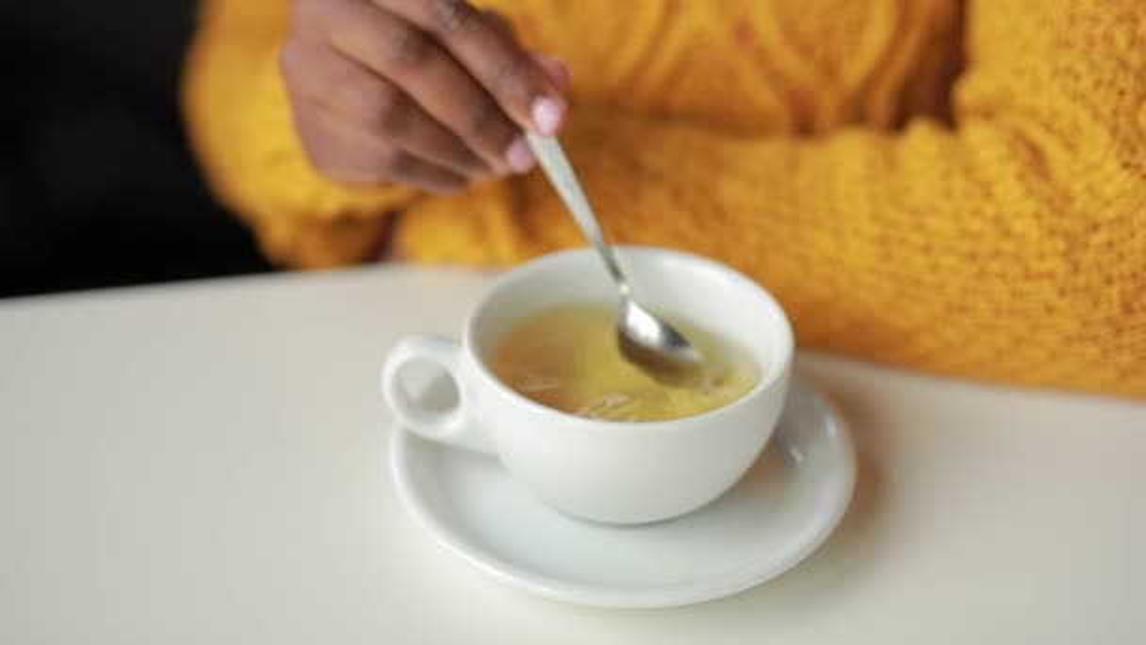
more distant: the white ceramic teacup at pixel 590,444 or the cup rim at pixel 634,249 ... the cup rim
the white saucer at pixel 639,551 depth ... 54.4 cm
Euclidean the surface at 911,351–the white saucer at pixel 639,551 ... 14.9 cm
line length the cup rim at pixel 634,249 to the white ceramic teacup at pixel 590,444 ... 10.9 cm
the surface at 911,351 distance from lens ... 63.2 cm
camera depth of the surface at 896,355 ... 63.7 cm
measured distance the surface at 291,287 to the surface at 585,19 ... 17.5 cm
